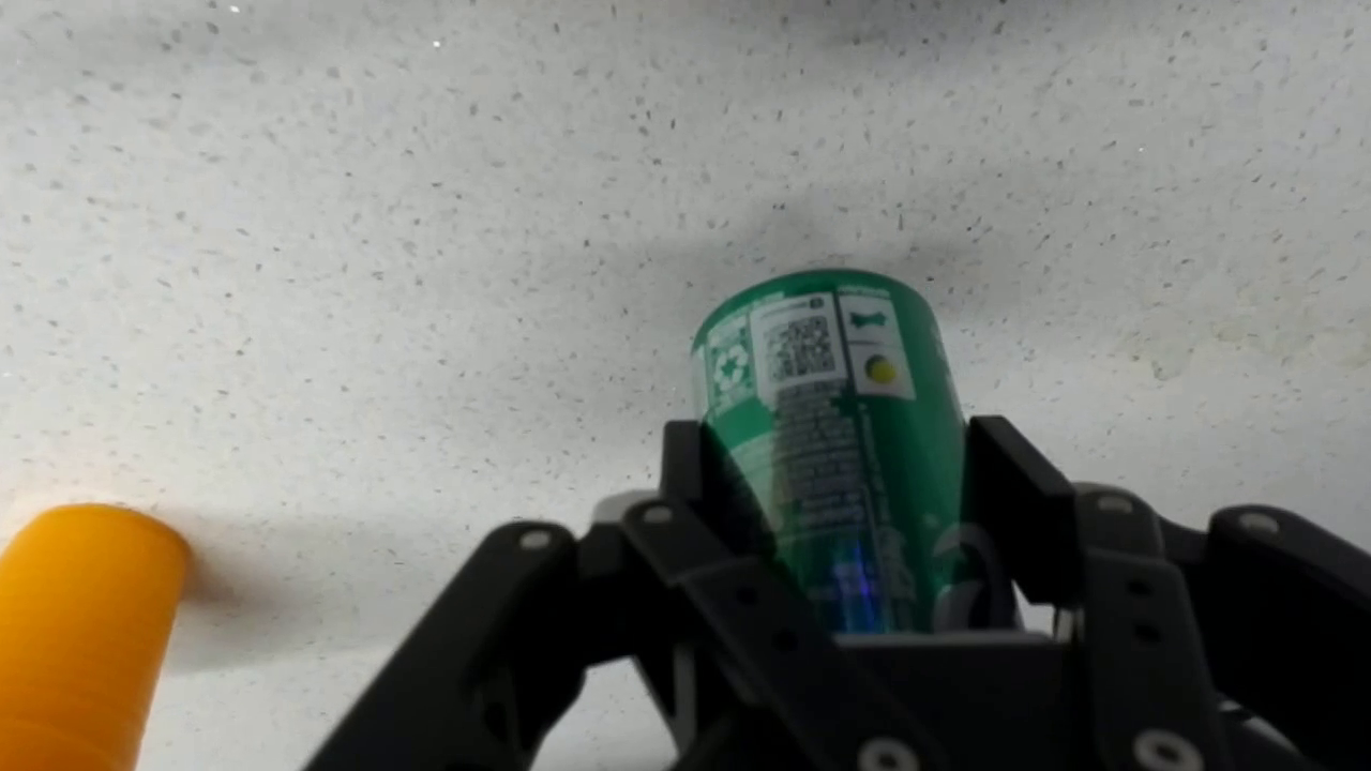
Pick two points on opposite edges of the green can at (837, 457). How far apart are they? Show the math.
Real size: about 4.6 cm
Edge pixels: (737, 486), (964, 422)
Apparent size = sqrt((964 - 737)^2 + (486 - 422)^2) = 236 px
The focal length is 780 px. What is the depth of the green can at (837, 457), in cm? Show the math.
Depth = focal length * real size / apparent size = 780 * 4.6 / 236 = 15.2 cm
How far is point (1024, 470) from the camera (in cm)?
13.5
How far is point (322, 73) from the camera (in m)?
0.20
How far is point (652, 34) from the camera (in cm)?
20.2
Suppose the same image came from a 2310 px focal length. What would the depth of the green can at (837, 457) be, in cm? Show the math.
Depth = focal length * real size / apparent size = 2310 * 4.6 / 236 = 45.0 cm
